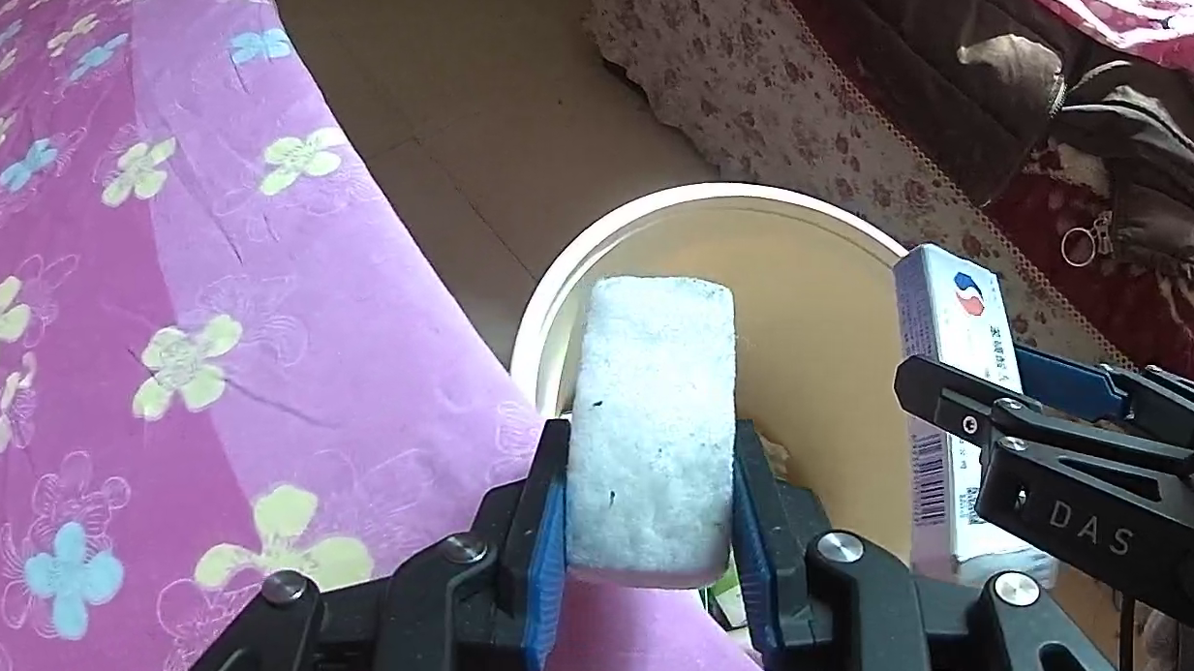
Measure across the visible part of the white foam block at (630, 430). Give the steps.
True size ~ 2.9 cm
Edge pixels: (571, 428), (734, 435)
Apparent size = sqrt((734 - 571)**2 + (435 - 428)**2) = 163 px
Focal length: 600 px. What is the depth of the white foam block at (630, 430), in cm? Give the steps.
Distance = focal length * true size / apparent size = 600 * 2.9 / 163 = 10.7 cm
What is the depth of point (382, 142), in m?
0.807
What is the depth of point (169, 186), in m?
0.178
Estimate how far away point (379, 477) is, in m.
0.140
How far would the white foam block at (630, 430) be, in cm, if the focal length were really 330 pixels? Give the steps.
Distance = focal length * true size / apparent size = 330 * 2.9 / 163 = 5.9 cm
